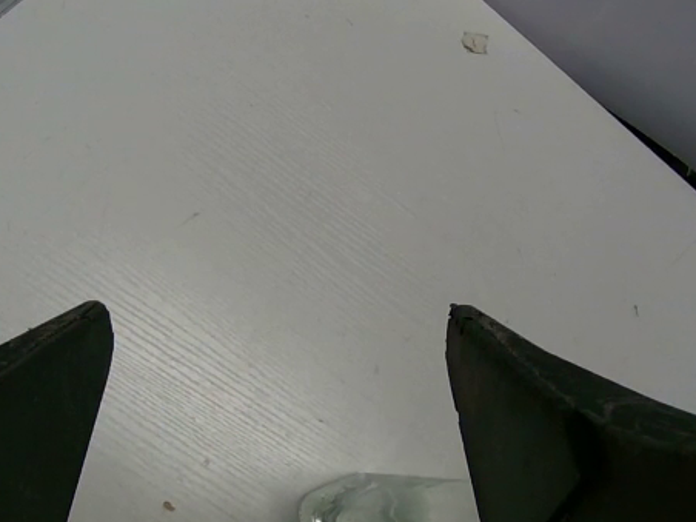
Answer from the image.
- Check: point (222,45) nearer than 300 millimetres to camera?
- nope
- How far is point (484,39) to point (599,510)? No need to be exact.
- 522 millimetres
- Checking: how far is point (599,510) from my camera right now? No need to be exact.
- 76 millimetres
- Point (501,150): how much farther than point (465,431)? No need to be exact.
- 375 millimetres
